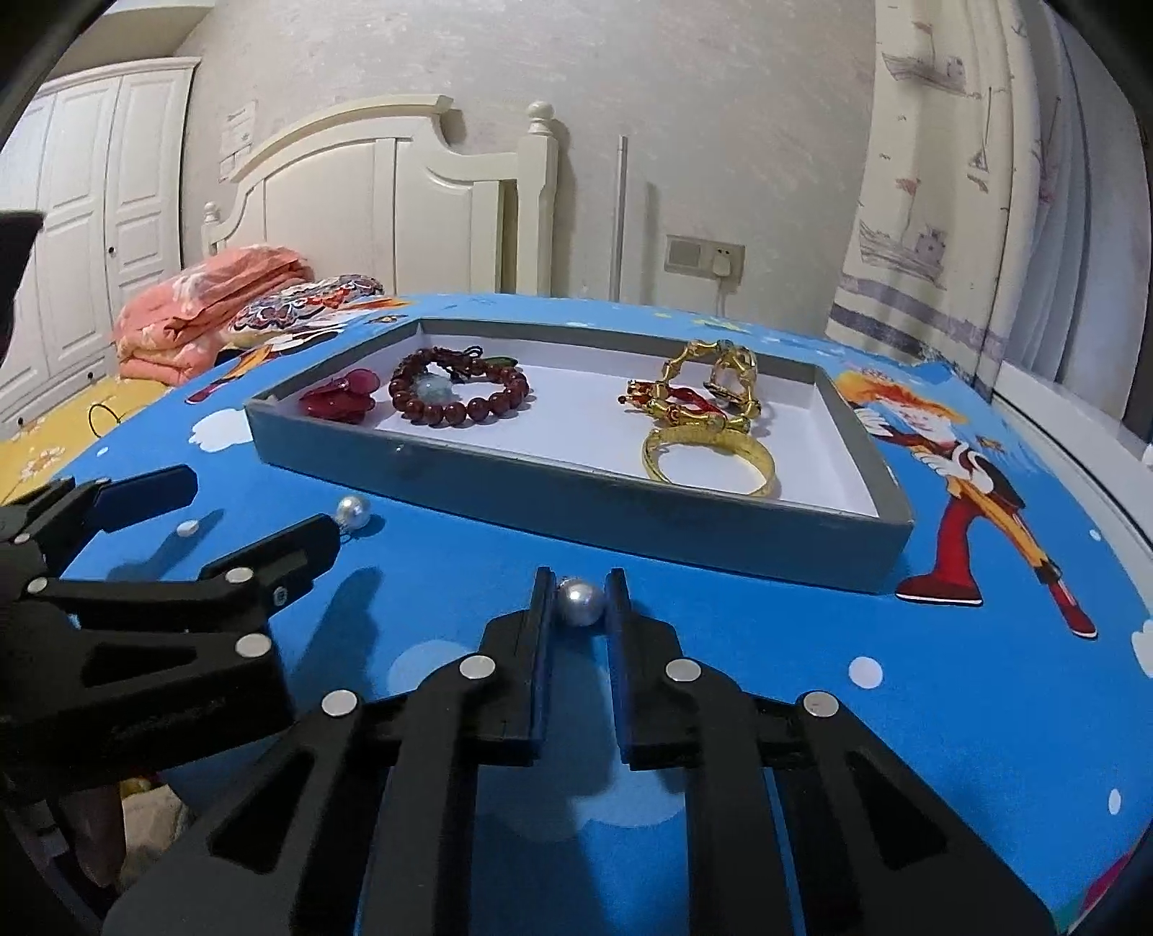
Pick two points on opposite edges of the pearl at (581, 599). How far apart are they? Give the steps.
Actual size ≈ 1.3 cm
Opposite edges: (581, 579), (581, 626)
Size in the image = 626 - 579 = 47 px
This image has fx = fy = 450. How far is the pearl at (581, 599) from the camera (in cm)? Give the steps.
Depth = focal length × actual size / size in the image = 450 × 1.3 / 47 = 12.4 cm
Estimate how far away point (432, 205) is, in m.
0.924
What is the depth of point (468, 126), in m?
0.832
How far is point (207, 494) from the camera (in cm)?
16.5
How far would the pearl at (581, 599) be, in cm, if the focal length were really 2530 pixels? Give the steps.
Depth = focal length × actual size / size in the image = 2530 × 1.3 / 47 = 70.0 cm
